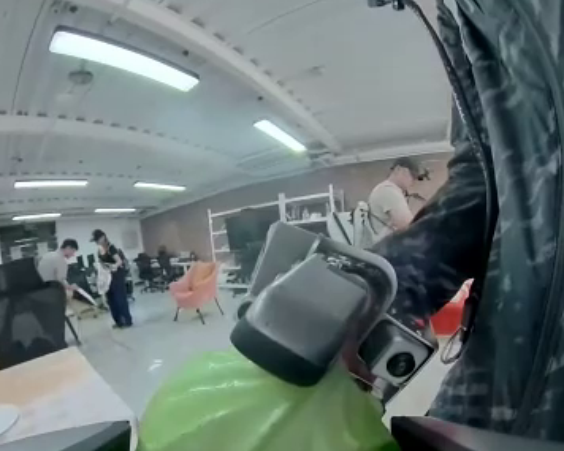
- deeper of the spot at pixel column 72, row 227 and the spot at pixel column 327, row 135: The spot at pixel column 72, row 227.
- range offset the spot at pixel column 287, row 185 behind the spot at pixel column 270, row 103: 175 cm.
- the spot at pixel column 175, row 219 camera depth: 559 cm.
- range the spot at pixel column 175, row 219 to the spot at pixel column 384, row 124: 477 cm.
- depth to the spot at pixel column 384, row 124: 378 cm.
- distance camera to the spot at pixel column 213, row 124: 349 cm.
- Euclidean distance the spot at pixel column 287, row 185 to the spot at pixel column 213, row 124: 190 cm.
